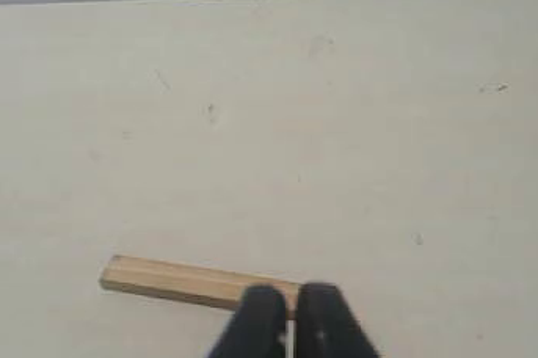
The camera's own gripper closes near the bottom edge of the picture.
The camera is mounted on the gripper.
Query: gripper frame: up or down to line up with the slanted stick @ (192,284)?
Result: down
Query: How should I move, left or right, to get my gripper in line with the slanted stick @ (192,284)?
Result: left
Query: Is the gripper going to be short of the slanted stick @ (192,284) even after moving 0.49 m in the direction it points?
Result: no
